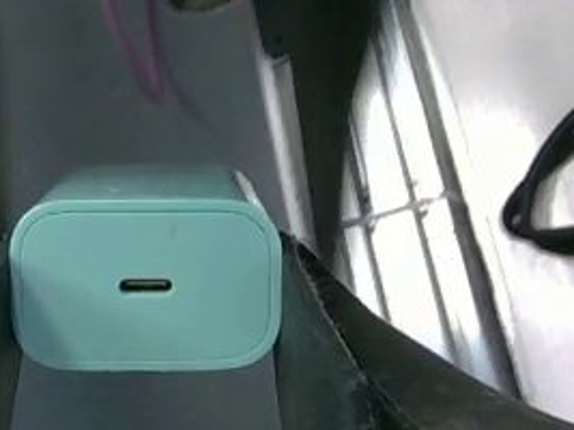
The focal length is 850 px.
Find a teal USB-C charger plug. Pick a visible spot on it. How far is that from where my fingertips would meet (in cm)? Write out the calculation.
Where the fingertips would meet: pixel (148, 255), depth ≈ 14.9 cm
Teal USB-C charger plug: pixel (145, 267), depth ≈ 13.2 cm
Forward = object depth − fingertip depth = 13.2 − 14.9 = -1.7 cm
Right of the fingertips ≈ 0.0 cm
Down from the fingertips ≈ 0.0 cm
Total distance = √(forward² + right² + down²) = √((-1.7)² + 0.0² + 0.0²) = 1.7 cm
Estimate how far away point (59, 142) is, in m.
0.600
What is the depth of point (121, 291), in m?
0.133
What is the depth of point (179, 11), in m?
0.558
